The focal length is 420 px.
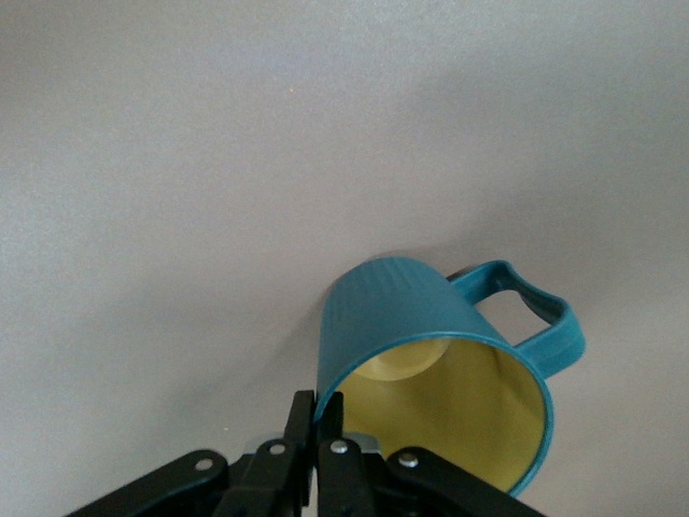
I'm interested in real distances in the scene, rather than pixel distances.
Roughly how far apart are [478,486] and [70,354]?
23.3cm

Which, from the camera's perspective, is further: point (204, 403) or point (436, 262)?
point (204, 403)

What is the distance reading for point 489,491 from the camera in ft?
0.315

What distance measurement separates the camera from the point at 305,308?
0.767 ft

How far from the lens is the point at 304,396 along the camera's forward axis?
15.3 centimetres

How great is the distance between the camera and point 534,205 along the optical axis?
0.723 feet

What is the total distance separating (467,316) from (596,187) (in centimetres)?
12.7

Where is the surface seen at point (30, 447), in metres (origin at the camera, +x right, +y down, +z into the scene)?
(-0.195, 0.115, 0.254)

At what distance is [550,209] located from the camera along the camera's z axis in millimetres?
222

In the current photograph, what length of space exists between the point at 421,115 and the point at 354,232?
67mm

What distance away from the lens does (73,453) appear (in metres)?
0.255

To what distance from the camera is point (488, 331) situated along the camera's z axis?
139 mm

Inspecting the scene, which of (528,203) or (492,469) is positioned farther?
(528,203)

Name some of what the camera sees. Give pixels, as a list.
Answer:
- teal cup [430, 366]

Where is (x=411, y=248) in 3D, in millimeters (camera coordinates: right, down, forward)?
(34, -6, 223)

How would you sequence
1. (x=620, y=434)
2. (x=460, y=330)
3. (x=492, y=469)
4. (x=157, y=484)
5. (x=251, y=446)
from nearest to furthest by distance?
1. (x=157, y=484)
2. (x=460, y=330)
3. (x=492, y=469)
4. (x=251, y=446)
5. (x=620, y=434)

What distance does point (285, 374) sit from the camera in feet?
0.805

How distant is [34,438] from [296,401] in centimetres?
20.9
